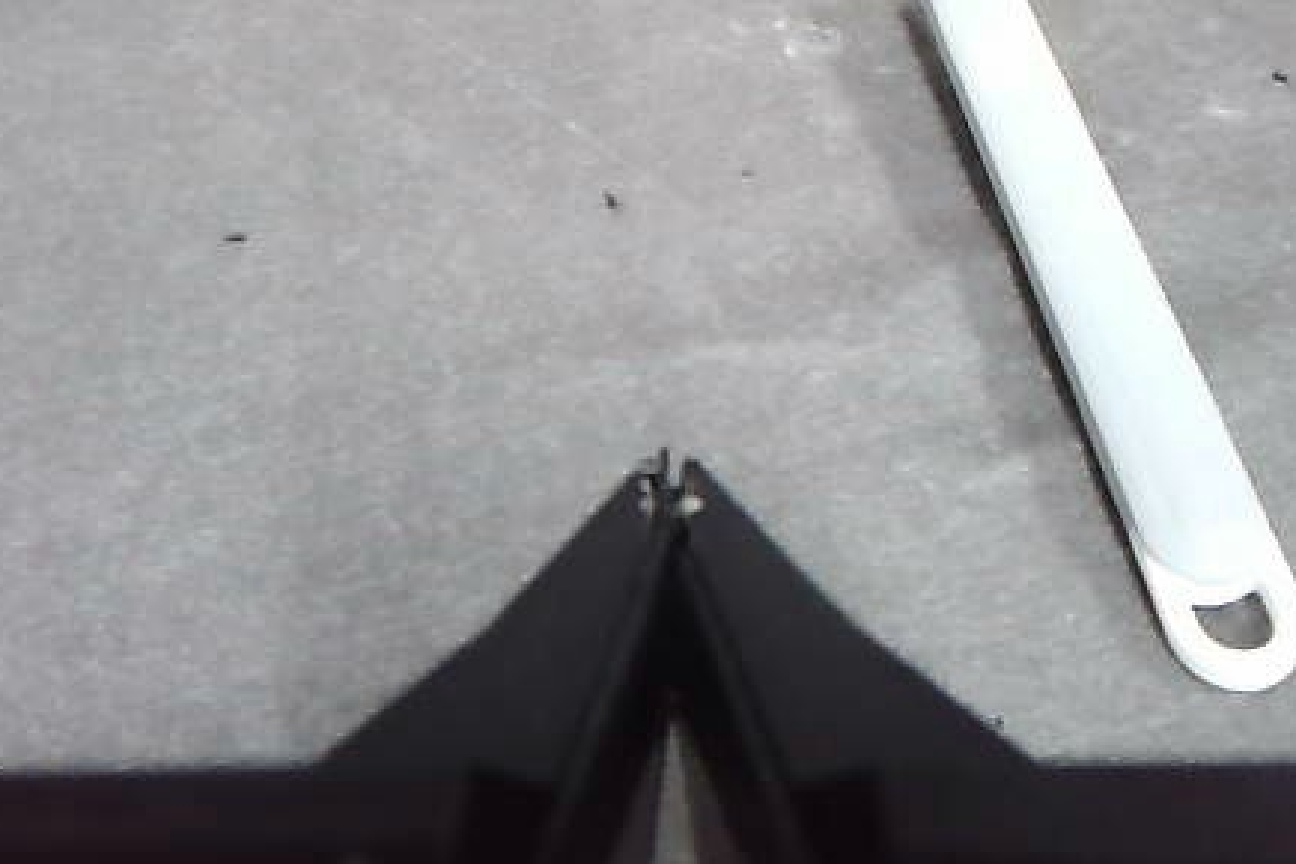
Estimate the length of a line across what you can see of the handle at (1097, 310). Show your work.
True size ≈ 1.9 cm
Opposite edges: (1052, 331), (1159, 284)
Size in the image = sqrt((1159 - 1052)^2 + (331 - 284)^2) = 117 px
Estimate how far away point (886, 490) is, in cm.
21.7
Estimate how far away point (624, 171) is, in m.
0.273
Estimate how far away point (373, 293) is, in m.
0.250
